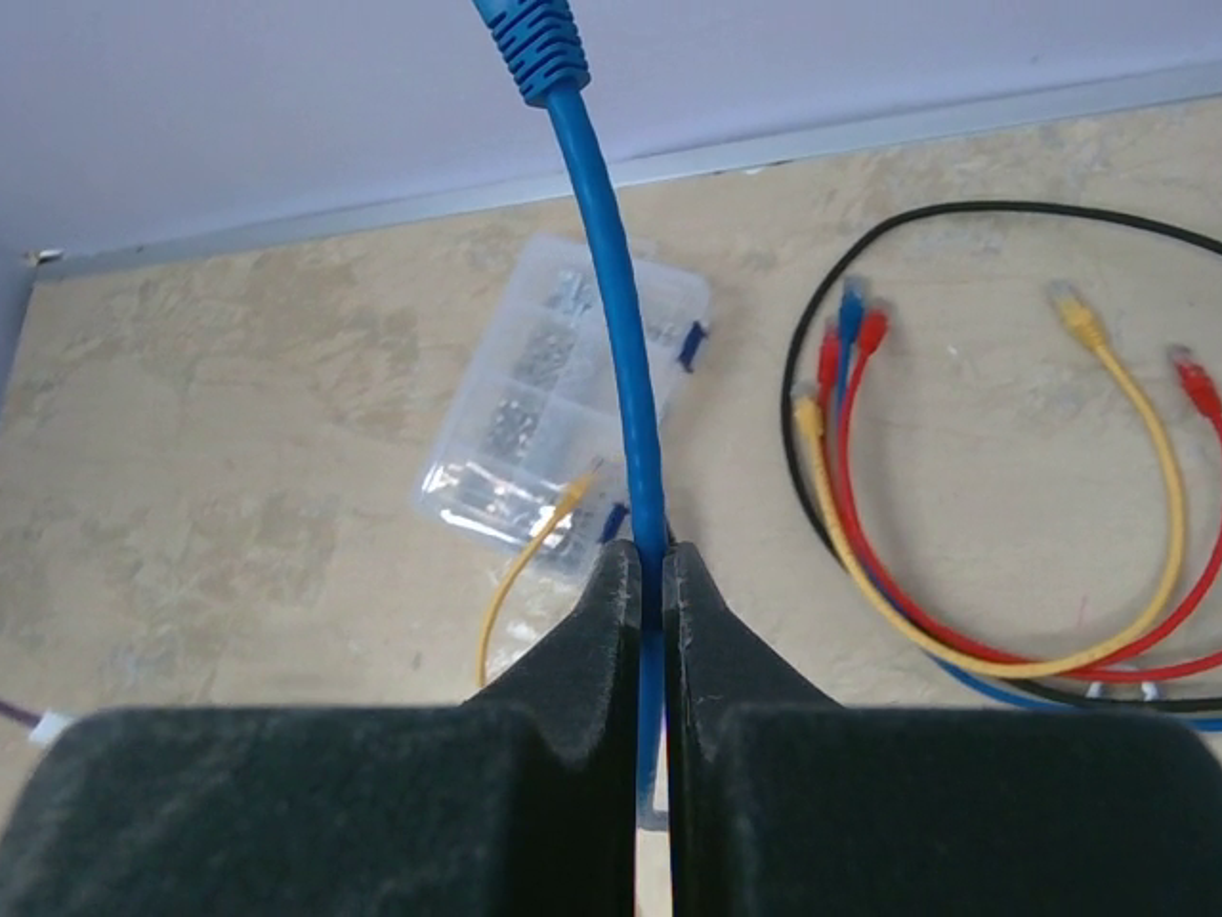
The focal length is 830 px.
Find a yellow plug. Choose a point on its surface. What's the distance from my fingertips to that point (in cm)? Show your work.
Where the fingertips would meet: at (651, 617), depth ≈ 14.8 cm
Yellow plug: at (1083, 325), depth ≈ 45.6 cm
Ahead = object depth - fingertip depth = 45.6 - 14.8 = 30.8 cm
Right of the fingertips ≈ 23.5 cm
Down from the fingertips ≈ -10.6 cm
Total distance = √(ahead² + right² + down²) = √(30.8² + 23.5² + (-10.6)²) = 40.2 cm
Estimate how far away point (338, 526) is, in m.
0.591
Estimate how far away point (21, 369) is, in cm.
75.0
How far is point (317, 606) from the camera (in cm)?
58.0
